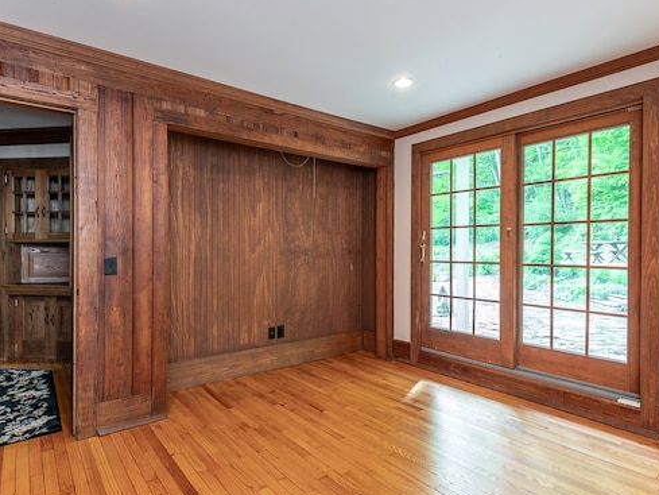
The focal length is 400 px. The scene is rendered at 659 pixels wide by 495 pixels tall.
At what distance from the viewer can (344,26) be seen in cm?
236

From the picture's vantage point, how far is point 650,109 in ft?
8.98

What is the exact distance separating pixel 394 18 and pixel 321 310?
2.99m

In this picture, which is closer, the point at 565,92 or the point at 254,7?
the point at 254,7

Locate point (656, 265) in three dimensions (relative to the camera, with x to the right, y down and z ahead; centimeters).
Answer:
(217, 12, 268)

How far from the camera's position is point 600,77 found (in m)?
2.96

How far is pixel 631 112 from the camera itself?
2.89 meters

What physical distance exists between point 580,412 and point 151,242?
3410 millimetres

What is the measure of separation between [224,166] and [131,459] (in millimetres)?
2501

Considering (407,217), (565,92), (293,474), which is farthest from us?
(407,217)

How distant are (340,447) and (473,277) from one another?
2.14 m

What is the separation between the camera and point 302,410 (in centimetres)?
301

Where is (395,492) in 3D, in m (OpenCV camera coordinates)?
(0.34, 1.25, 1.99)

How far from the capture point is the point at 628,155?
9.57 feet

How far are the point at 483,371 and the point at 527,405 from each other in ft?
1.57

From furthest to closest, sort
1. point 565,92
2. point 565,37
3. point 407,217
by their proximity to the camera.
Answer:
point 407,217 → point 565,92 → point 565,37

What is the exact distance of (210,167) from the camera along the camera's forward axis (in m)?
3.66

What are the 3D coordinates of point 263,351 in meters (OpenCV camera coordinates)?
(-0.67, 1.05, 3.96)

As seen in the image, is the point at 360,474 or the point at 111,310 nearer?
the point at 360,474

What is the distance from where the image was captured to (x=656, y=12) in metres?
2.30

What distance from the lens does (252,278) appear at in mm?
3946

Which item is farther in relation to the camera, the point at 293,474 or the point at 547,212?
the point at 547,212

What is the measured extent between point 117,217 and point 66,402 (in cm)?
166
